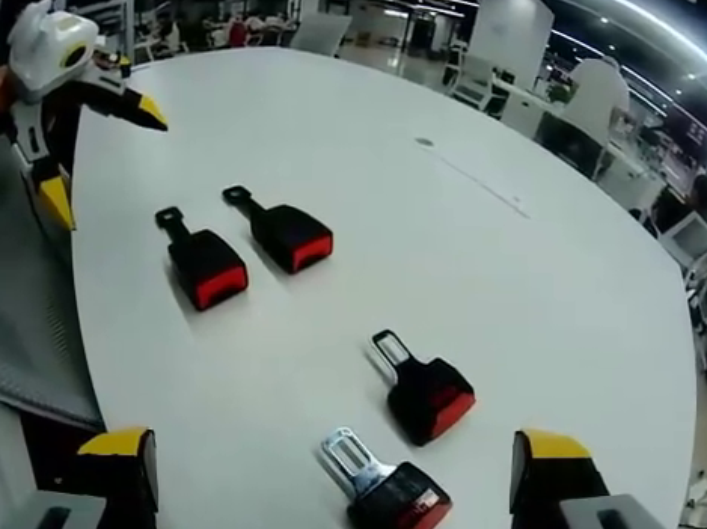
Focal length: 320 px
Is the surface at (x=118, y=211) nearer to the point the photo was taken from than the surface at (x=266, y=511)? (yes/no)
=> No.
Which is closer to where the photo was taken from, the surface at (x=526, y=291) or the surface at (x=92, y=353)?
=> The surface at (x=92, y=353).
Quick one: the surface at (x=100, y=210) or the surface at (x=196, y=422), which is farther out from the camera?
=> The surface at (x=100, y=210).
